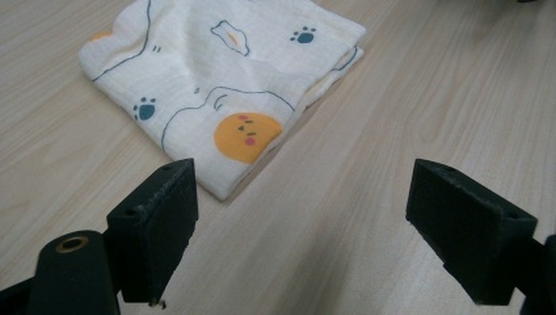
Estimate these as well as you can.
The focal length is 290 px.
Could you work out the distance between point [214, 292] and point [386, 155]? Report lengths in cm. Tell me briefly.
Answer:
About 11.6 cm apart.
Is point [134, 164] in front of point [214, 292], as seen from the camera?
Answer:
No
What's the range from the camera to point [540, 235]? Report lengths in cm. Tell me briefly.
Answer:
It's roughly 13.1 cm from the lens.
